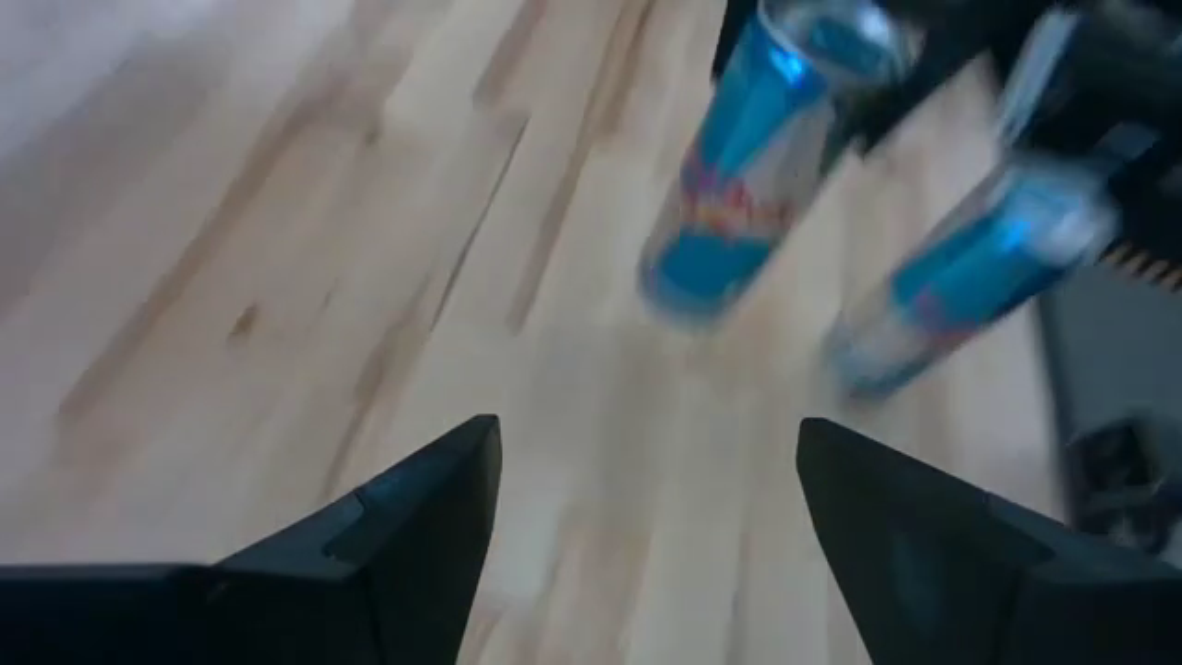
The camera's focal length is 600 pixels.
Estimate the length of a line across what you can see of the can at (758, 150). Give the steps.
Real span ≈ 5.0 cm
Edges: (708, 115), (815, 191)
Span in pixels = sqrt((815 - 708)^2 + (191 - 115)^2) = 131 px
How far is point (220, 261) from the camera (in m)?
0.30
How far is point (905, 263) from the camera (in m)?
0.29
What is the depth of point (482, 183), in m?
0.36
